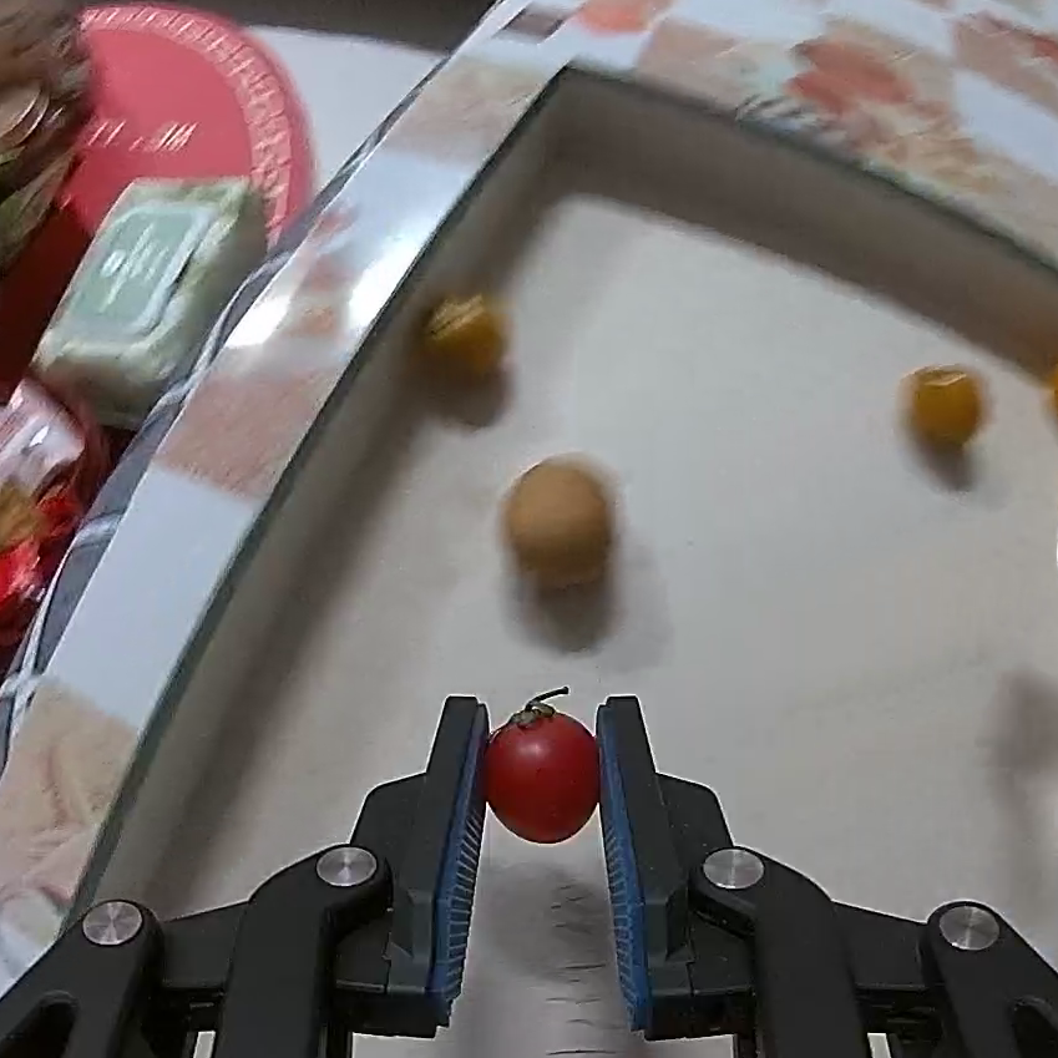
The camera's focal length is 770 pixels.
The tan round fruit near column 560, row 506 less wide than 0.4 inches?

nope

camera to the red cherry tomato near column 538, row 775 distance pls
(Unit: inches) Roughly is fine.

4

What depth does the camera see the tan round fruit near column 560, row 506 at in inches? Roughly is fine.

6

